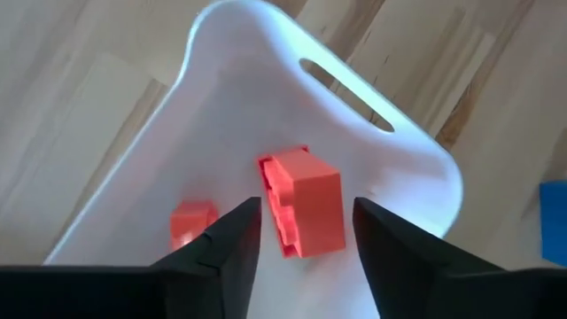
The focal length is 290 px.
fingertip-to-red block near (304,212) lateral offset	left 3 millimeters
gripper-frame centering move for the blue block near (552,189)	right 198 millimeters / down 40 millimeters
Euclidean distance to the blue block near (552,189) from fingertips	228 millimeters
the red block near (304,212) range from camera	110 millimeters
